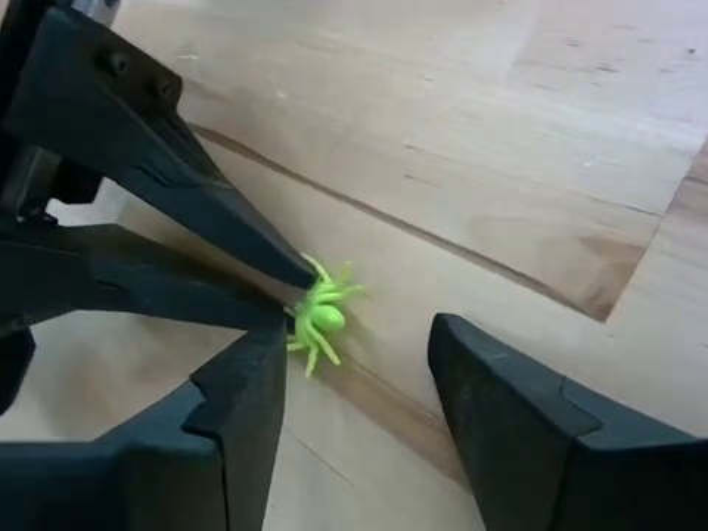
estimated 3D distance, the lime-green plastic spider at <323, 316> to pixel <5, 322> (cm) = 8
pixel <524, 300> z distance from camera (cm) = 11
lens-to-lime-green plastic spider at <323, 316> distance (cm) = 12
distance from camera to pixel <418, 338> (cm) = 11
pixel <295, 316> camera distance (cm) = 13
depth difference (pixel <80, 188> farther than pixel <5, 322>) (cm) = 4
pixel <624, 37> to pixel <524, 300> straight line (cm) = 6
